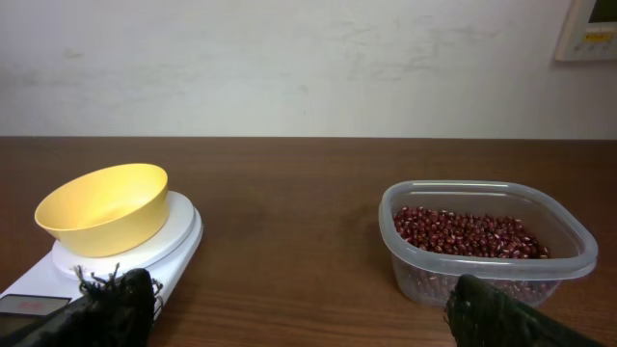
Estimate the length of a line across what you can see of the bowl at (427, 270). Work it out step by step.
Real span ≈ 15.7 cm
Edge pixels: (386, 242), (596, 242)
Apparent span = 596 - 386 = 210 px
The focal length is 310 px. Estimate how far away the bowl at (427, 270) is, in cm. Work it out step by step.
Distance = focal length × real span / apparent span = 310 × 15.7 / 210 = 23.2 cm
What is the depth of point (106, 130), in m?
0.68
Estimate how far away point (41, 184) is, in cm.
51.3
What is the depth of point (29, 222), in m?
0.42
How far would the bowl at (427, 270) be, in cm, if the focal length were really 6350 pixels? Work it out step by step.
Distance = focal length × real span / apparent span = 6350 × 15.7 / 210 = 474.7 cm
